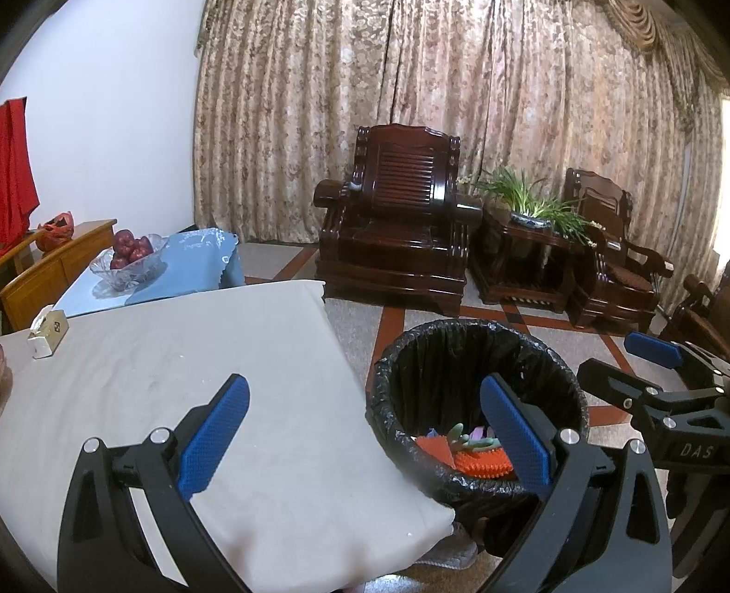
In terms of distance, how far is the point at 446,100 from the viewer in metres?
1.631

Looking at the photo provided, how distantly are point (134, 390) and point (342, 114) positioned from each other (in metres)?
2.088

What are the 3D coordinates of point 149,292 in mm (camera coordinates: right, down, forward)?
(-547, -12, 574)

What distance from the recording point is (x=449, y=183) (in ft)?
5.615

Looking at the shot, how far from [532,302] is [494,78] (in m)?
1.631

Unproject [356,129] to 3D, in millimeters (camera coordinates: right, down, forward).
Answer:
(-62, -1209, 1816)

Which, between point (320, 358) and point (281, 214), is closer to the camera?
point (320, 358)

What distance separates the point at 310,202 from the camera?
218.4 centimetres

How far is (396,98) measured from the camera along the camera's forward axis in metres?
1.648

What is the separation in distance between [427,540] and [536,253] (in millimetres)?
2280

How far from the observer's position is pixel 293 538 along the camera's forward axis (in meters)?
0.199

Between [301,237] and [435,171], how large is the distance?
47.75 inches

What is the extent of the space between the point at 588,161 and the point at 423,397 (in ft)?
7.791

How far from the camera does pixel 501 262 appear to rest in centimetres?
149.8

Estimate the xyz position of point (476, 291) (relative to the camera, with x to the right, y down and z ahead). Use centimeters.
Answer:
(72.1, -3.1, 174.2)

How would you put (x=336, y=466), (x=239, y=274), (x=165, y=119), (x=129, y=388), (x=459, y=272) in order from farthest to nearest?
(x=165, y=119) → (x=459, y=272) → (x=239, y=274) → (x=129, y=388) → (x=336, y=466)

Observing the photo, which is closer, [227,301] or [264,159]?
[227,301]

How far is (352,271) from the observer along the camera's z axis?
1.467m

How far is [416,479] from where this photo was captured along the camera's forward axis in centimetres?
25.9

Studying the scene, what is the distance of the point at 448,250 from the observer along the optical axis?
1346mm

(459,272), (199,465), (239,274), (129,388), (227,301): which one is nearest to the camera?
(199,465)

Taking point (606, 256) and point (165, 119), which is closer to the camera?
point (606, 256)

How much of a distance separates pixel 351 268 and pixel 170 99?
2.127 metres
